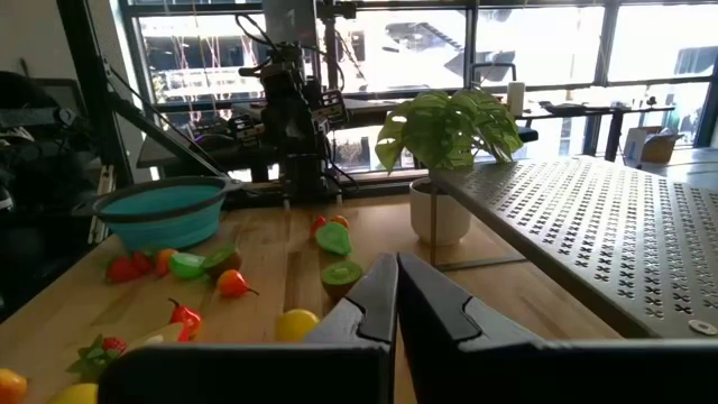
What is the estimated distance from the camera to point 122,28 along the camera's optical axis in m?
3.322

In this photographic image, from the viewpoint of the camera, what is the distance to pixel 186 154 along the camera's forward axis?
689mm

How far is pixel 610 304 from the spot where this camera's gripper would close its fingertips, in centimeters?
13.6

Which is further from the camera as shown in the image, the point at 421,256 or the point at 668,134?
the point at 668,134

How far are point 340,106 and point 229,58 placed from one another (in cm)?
345.4

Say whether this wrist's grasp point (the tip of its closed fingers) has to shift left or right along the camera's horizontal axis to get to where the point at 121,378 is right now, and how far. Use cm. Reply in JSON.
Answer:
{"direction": "left", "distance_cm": 3.4}

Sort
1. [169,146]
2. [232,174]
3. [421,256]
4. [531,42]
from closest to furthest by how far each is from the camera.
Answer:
[421,256] < [169,146] < [232,174] < [531,42]

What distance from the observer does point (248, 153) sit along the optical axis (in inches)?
39.49

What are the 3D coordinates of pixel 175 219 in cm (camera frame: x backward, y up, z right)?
(-52.3, -2.5, -27.8)

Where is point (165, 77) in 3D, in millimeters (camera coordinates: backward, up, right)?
(-3524, 1220, -1975)

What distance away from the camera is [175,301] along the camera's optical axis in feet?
1.390

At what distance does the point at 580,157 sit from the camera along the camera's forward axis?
46.0 centimetres

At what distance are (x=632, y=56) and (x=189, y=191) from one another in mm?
4903

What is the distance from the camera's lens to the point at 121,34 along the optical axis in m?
3.283

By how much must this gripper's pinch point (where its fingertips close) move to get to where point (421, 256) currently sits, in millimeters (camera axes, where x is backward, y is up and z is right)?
(-409, -58, 67)

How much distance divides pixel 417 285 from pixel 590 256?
19.2cm

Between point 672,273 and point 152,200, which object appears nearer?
point 672,273

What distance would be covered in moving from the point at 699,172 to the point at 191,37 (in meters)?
5.100

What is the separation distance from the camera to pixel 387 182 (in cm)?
83.6

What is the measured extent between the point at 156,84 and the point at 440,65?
286.2 cm

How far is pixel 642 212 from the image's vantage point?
0.286m

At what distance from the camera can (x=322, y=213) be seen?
2.265 feet

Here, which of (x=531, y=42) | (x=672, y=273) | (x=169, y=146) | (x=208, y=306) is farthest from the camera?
(x=531, y=42)

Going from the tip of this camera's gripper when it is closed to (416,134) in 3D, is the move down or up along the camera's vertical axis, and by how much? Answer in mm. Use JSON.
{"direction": "up", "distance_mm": 102}

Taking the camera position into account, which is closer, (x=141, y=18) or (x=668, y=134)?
(x=141, y=18)

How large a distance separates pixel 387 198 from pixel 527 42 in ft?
12.718

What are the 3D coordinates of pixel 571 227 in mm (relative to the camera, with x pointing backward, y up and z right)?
(-265, -18, 151)
